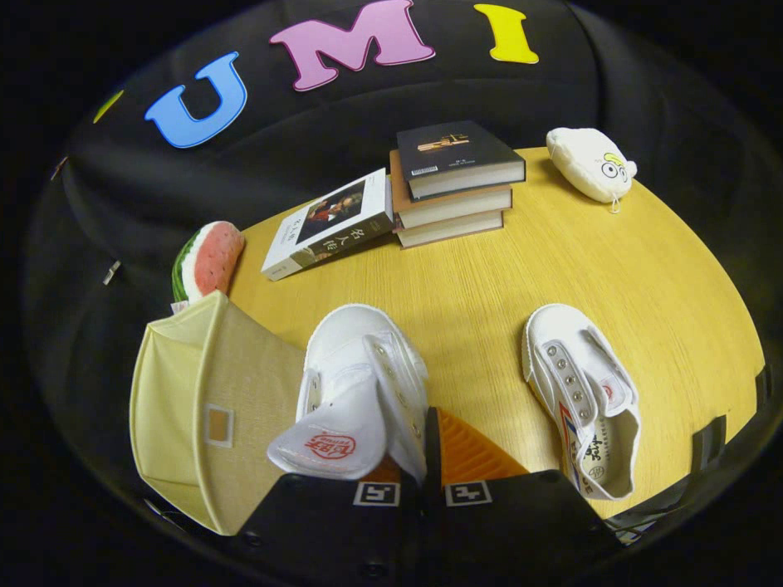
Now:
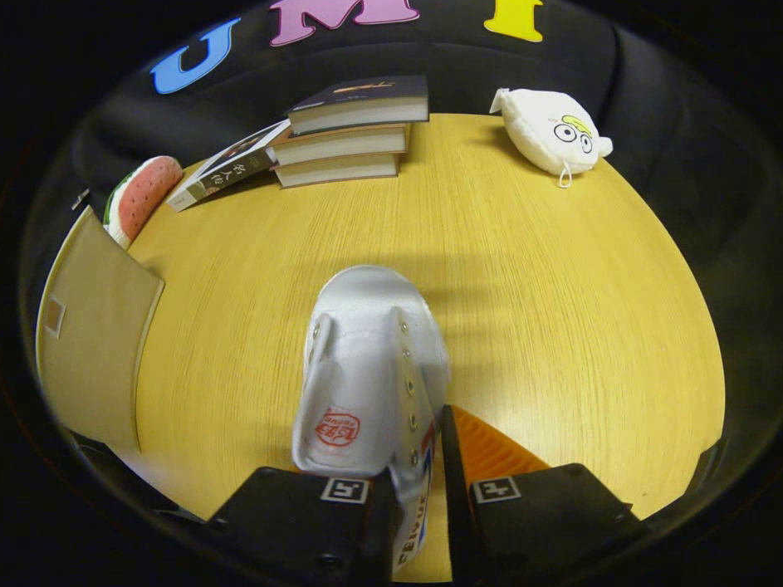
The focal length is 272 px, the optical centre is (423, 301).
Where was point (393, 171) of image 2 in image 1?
[500, 223]
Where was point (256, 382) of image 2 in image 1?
[480, 406]
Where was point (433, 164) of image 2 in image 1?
[521, 211]
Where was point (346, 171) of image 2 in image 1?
[462, 228]
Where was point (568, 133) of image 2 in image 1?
[611, 169]
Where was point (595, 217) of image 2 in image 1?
[644, 233]
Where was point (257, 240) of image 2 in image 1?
[413, 297]
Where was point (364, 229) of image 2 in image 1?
[508, 276]
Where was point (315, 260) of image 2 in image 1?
[485, 305]
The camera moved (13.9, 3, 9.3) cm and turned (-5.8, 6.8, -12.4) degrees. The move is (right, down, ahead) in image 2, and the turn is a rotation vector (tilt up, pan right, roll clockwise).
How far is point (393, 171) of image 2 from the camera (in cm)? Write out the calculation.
Same point in image 1: (500, 223)
Lens distortion: too large to triangulate
Estimated depth ≈ 30.0 cm
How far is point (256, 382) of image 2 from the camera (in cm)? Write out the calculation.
Same point in image 1: (480, 406)
Lens distortion: too large to triangulate
Estimated depth ≈ 18.5 cm
